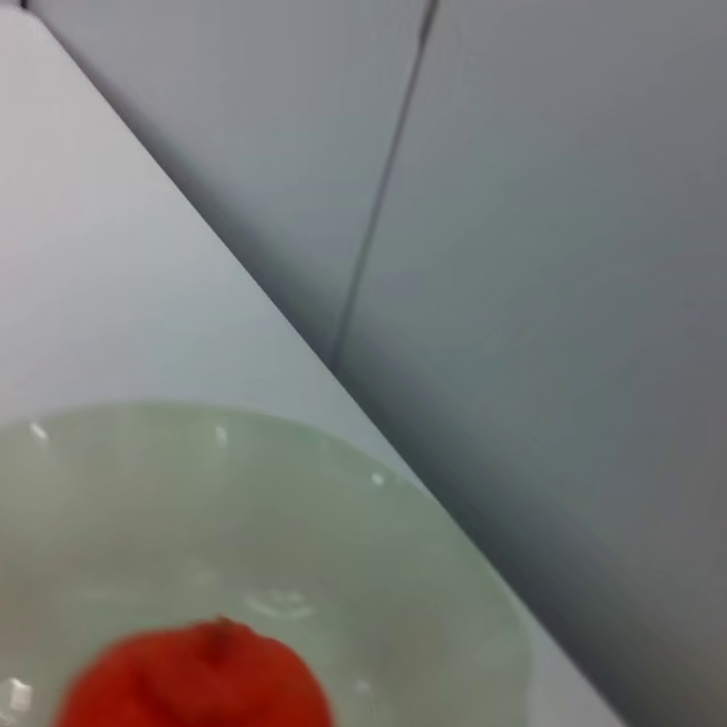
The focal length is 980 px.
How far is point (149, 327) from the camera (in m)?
0.495
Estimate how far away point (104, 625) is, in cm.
35.4
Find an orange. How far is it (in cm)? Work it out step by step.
Location: (191, 705)
Opposite edges: (65, 698), (326, 698)
Apparent size = 326 - 65 = 261 px
Actual size ≈ 7.6 cm
Depth = focal length · actual size / apparent size = 980 · 7.6 / 261 = 28.5 cm
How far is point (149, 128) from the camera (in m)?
0.644
